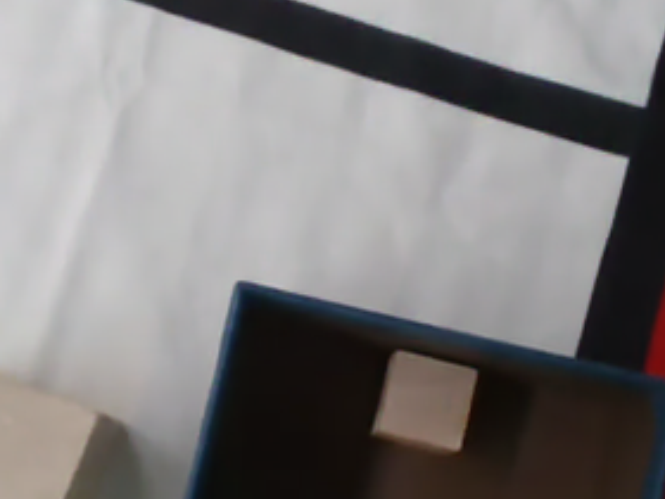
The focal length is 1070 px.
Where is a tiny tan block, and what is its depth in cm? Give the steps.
Pixel: (428, 388)
Opposite edges: (384, 392), (470, 413)
Size in pixels = sqrt((470 - 384)^2 + (413 - 392)^2) = 89 px
Actual size: about 3.1 cm
Distance from the camera = focal length * actual size / size in pixels = 1070 * 3.1 / 89 = 37.3 cm
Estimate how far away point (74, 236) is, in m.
0.398
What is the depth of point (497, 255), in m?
0.413
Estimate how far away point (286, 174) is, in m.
0.409
